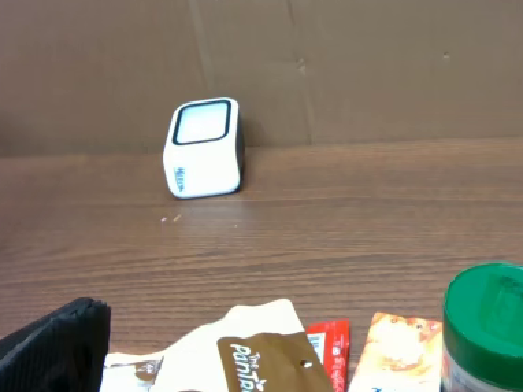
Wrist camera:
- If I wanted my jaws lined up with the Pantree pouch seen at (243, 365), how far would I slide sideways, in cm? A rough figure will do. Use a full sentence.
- The sideways correction needed to align the end effector with the Pantree pouch seen at (243, 365) is 5 cm to the left.
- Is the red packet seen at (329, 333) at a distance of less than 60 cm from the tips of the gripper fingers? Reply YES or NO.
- YES
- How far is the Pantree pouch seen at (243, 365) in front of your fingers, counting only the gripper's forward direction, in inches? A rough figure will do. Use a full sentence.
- Along where the gripper points, the separation between its tips and the Pantree pouch seen at (243, 365) is 5 in.
